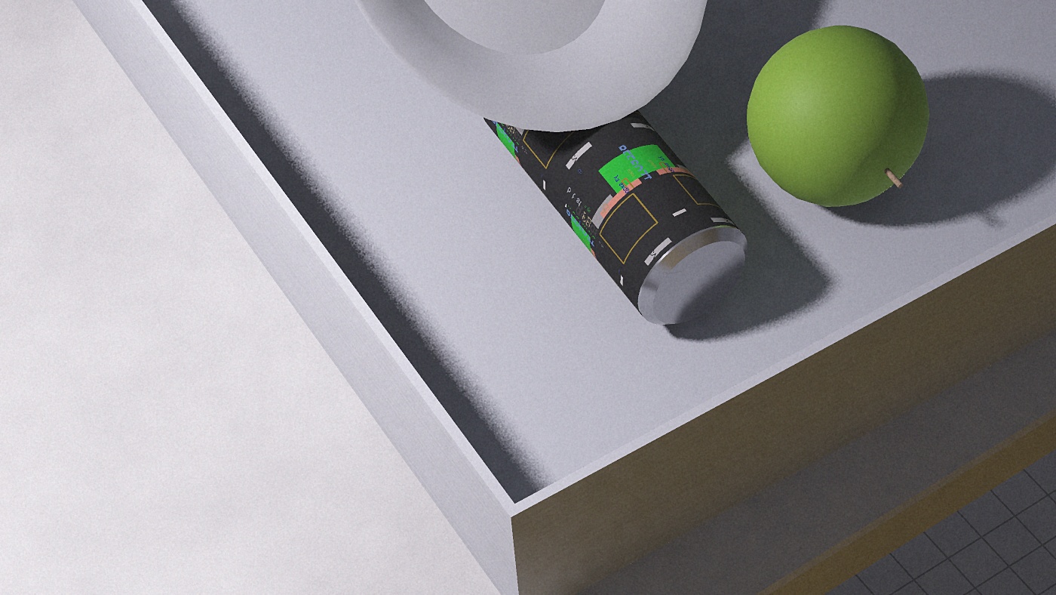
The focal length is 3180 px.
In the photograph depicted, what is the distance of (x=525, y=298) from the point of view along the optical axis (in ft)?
4.36

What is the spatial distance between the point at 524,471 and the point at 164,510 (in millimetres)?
145

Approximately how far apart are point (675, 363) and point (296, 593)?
18.4cm

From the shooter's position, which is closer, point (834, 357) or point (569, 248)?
point (834, 357)

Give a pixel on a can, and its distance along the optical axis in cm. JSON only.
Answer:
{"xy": [636, 213], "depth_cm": 129.0}

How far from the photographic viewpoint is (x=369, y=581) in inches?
49.32

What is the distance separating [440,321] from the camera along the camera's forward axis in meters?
1.32

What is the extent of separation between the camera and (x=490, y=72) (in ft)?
4.29

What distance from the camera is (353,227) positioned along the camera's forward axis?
4.455 ft

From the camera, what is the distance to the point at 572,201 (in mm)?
1313

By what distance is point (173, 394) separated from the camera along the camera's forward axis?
4.308ft

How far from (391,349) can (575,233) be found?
15.0cm

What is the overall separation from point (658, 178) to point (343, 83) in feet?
0.59

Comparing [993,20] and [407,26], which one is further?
[993,20]

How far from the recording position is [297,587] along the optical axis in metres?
1.25

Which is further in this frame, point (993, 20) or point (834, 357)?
point (993, 20)

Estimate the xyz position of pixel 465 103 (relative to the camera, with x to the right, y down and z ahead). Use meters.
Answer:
(-0.025, -0.078, 1.286)

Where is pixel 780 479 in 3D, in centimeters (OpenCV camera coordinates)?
(10.1, 7.3, 127.0)
